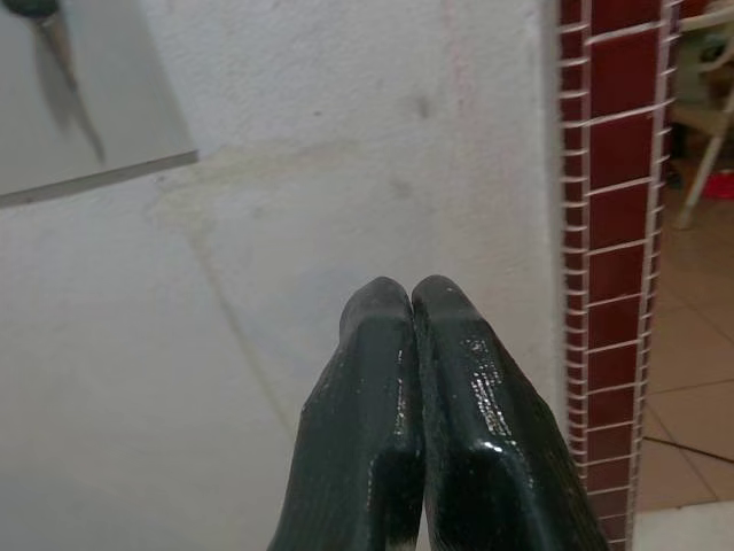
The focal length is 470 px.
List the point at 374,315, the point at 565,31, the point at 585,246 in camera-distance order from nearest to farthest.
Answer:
1. the point at 374,315
2. the point at 565,31
3. the point at 585,246

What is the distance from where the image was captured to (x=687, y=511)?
34.01 inches

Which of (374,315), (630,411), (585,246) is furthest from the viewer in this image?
(630,411)

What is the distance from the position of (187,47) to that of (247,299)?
212 mm

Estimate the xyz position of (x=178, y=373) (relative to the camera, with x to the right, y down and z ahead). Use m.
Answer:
(-0.189, 0.109, 0.478)

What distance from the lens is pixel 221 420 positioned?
1.669ft

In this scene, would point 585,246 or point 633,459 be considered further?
point 633,459

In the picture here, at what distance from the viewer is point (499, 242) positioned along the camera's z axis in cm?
40.8

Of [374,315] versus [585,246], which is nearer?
[374,315]

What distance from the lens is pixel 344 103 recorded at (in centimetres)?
35.4

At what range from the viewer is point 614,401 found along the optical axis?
44.1 centimetres

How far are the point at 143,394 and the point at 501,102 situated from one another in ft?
1.46

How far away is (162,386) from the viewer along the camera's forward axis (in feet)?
1.60

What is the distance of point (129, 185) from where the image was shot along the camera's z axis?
38.3cm

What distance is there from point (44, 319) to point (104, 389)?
9.5 centimetres

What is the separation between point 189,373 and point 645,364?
1.428ft

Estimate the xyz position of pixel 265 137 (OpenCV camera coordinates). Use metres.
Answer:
(-0.076, -0.100, 0.365)

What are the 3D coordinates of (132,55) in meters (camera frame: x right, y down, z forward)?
(-0.165, -0.150, 0.336)

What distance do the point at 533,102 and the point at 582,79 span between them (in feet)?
0.15

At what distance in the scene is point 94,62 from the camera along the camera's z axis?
1.107ft

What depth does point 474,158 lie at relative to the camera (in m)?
0.37

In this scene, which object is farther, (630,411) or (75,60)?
(630,411)

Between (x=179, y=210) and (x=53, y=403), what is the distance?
0.932ft
